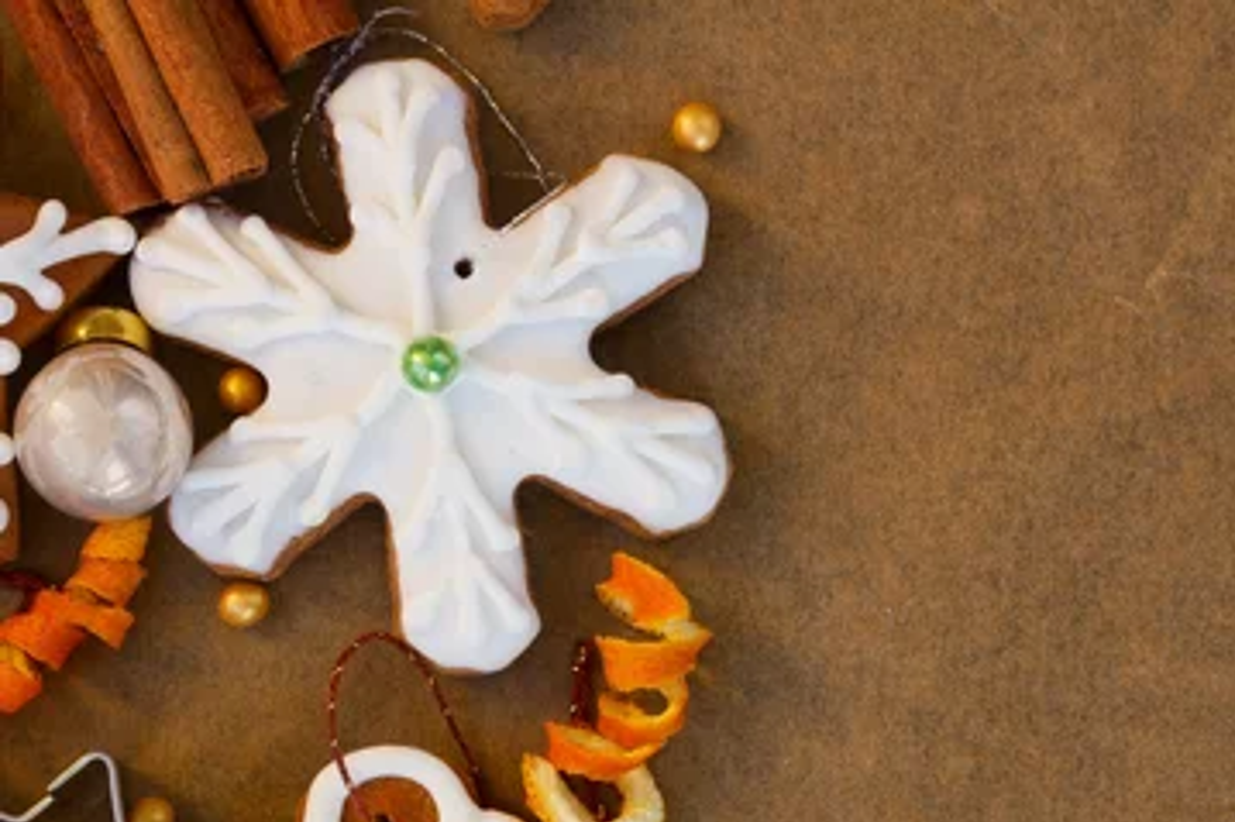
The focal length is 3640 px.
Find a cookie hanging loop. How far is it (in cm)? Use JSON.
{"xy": [442, 710], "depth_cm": 46.1}
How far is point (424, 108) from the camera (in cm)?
45.0
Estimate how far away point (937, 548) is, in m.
0.463
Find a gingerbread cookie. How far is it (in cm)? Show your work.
Position in the image: (435, 366)
Edges: (132, 283), (717, 441)
Apparent size = √((717 - 132)² + (441 - 283)²) = 606 px
Actual size ≈ 7.5 cm
Depth = focal length · actual size / apparent size = 3640 · 7.5 / 606 = 45.0 cm
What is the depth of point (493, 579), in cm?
45.1
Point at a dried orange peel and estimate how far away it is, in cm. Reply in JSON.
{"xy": [620, 730], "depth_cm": 45.0}
